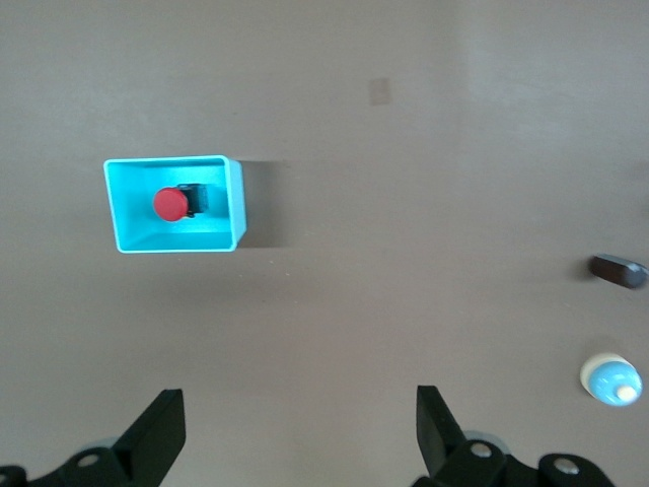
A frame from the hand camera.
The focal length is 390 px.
Q: In this image, how far are the gripper's fingertips from the red button near column 170, row 204?
A: 13.3 inches
Q: Could you work out the full three-part move from my fingertips to the cyan bin near column 234, row 203?
A: left 3.9 inches / up 3.5 inches / forward 11.9 inches
